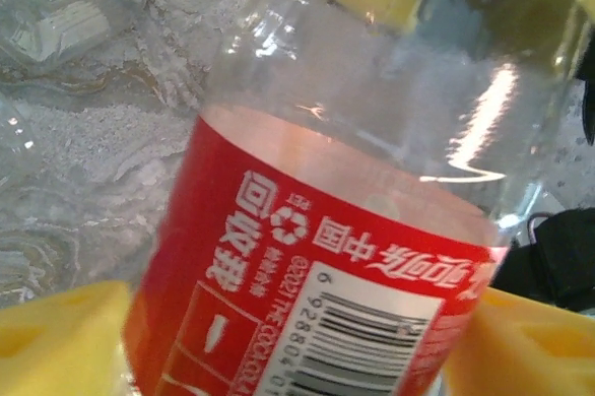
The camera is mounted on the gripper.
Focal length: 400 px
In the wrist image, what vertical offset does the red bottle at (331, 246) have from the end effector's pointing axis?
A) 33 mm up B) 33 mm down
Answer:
A
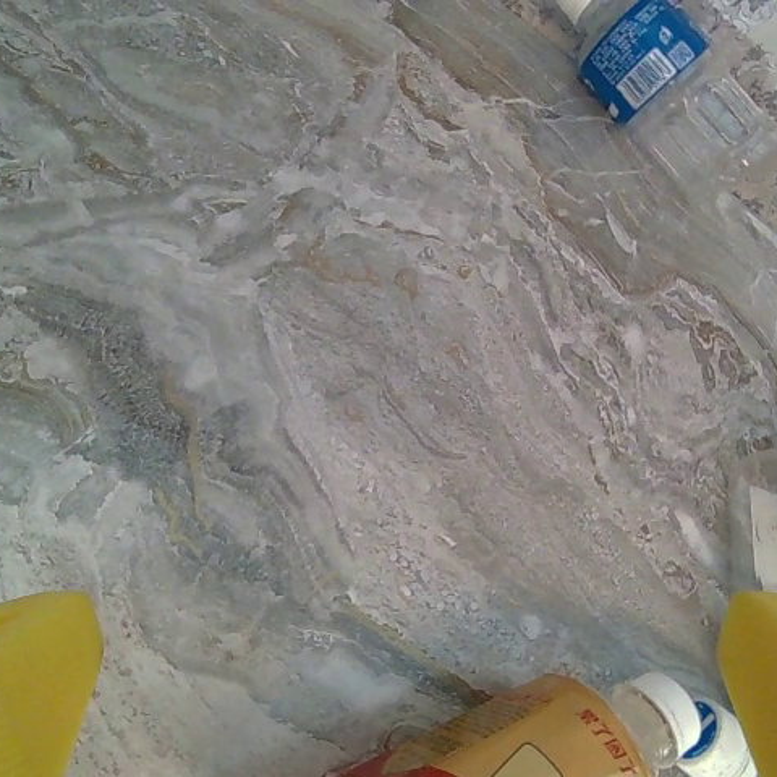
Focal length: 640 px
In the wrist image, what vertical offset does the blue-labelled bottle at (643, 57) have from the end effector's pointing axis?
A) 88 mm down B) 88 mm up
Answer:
B
